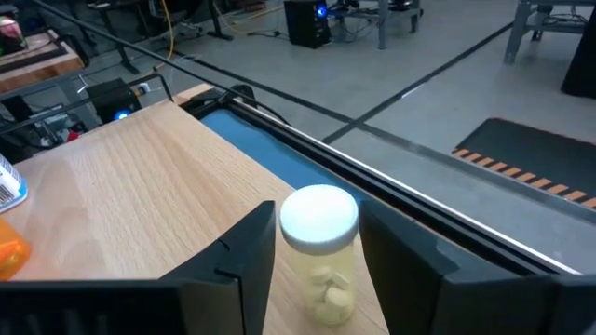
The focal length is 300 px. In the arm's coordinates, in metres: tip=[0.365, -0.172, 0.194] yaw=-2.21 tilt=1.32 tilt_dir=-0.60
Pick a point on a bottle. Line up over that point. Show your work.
Bottle: at (319, 208)
Going straight down, the gripper lands at: (325, 216)
Offset right in the picture ≈ -0.001 m
Offset up in the picture ≈ -0.002 m
Picture right, in the arm's axes = (cos(yaw), sin(yaw)) = (cos(-2.21), sin(-2.21)) = (-0.597, -0.803)
Picture up, in the arm's axes = (-sin(yaw), cos(yaw)) = (0.803, -0.597)
Move = offset right × picture right + offset up × picture up = -0.001 × (-0.597, -0.803) + (-0.002) × (0.803, -0.597) = (-0.001, 0.002) m
Target = tip + move = (0.365, -0.172) + (-0.001, 0.002) = (0.364, -0.170) m
Distance to move = √((-0.001)² + 0.002²) = 0.002 m
Lined up before the move (within 0.02 m)? 0.002 < 0.02, so yes
